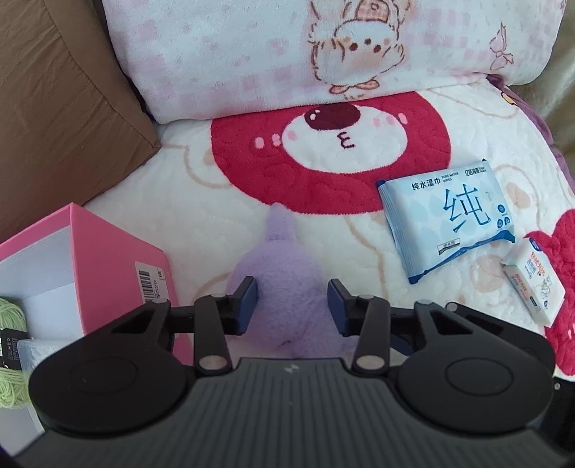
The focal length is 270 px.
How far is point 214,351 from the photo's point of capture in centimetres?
6.6

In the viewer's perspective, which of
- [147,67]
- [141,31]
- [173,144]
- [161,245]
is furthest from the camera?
[173,144]

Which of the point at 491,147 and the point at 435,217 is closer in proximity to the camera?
the point at 435,217

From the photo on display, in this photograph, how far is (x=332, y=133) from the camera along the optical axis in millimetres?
224

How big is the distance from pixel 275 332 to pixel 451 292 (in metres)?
0.14

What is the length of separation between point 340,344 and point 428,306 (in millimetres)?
68

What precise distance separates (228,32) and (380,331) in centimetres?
19.5

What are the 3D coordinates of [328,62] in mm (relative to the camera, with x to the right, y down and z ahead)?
(32, -134, 195)

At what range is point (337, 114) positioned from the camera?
9.12 inches

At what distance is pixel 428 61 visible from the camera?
0.21 metres

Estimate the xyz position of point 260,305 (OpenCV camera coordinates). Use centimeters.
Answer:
(-1.6, 4.6, 14.3)

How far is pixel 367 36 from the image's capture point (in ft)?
0.58

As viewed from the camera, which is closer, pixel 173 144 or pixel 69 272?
pixel 69 272

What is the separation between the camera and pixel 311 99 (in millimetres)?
231

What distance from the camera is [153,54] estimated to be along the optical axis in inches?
5.76

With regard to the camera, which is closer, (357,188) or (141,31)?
(141,31)

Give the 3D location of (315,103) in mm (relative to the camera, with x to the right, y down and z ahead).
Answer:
(24, -112, 235)

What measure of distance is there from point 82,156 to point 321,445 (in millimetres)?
231

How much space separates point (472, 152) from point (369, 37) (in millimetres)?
148

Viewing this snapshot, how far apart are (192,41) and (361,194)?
173mm

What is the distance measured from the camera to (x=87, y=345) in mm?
55

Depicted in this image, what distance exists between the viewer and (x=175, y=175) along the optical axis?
21.6cm

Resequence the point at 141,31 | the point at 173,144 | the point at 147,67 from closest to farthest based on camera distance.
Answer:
the point at 141,31, the point at 147,67, the point at 173,144
